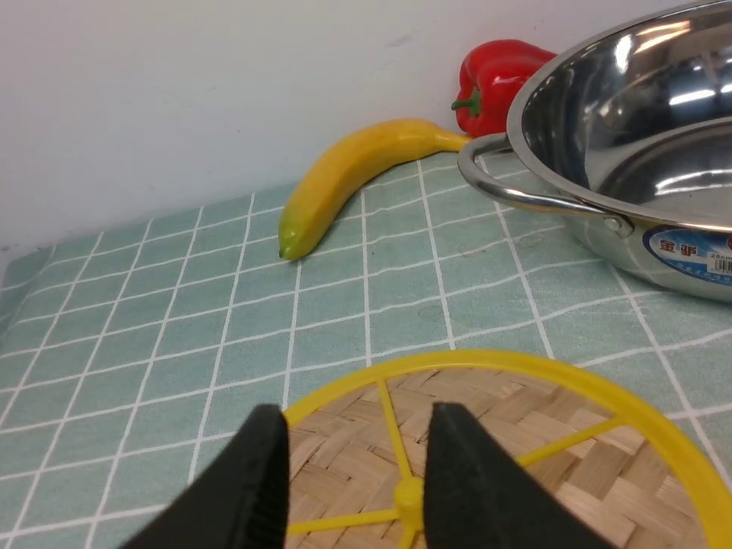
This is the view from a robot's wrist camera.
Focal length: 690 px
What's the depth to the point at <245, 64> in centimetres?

It's about 52.3cm away.

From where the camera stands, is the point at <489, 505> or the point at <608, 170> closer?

The point at <489, 505> sits closer.

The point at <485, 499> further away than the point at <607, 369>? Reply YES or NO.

NO

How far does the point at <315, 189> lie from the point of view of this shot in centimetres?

Roughly 48.4cm from the viewpoint.

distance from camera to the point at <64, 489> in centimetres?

Looks like 35.5cm.

